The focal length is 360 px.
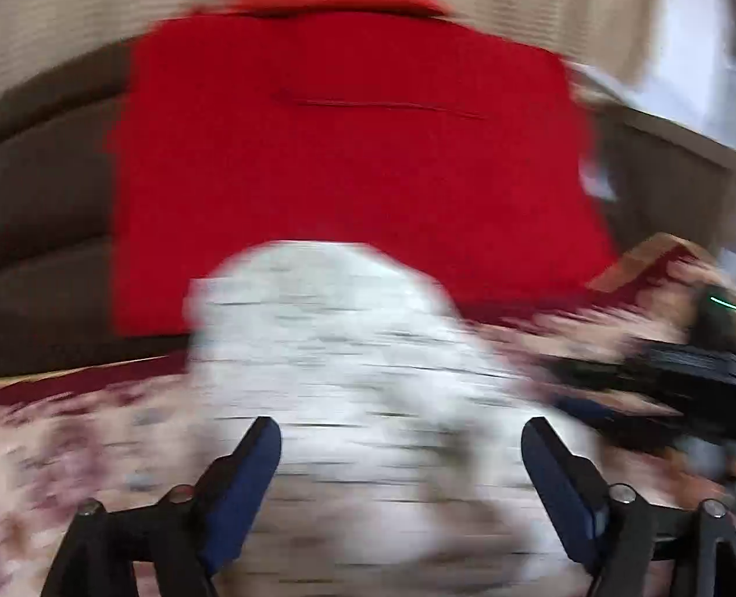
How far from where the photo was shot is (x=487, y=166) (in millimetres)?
574

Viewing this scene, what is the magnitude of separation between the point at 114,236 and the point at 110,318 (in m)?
0.122

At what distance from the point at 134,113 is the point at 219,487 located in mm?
611

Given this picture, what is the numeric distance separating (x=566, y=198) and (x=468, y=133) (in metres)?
0.243

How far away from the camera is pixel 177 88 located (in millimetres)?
445

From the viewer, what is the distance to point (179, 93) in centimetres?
44.6

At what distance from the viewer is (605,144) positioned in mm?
752

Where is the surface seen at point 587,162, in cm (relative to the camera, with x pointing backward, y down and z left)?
(-63.9, -31.2, -47.4)

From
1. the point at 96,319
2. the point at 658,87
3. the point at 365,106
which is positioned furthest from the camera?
the point at 658,87

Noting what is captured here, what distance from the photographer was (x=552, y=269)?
59.6cm

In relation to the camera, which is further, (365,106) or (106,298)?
(365,106)

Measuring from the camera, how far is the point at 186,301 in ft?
1.481

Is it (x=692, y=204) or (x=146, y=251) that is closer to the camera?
(x=146, y=251)

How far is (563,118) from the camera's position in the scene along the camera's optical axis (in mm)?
622

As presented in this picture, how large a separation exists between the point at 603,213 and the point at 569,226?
19.4 cm

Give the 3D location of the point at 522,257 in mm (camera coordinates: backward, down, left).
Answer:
(-584, -75, -269)

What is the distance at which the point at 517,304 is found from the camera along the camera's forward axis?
0.539 metres

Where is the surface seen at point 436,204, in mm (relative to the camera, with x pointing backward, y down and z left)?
(-553, -152, -108)

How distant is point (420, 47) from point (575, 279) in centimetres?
53.2

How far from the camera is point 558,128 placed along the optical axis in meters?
0.618

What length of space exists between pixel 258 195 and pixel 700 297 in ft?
1.735

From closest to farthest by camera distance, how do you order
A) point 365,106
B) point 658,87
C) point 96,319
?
point 96,319
point 365,106
point 658,87
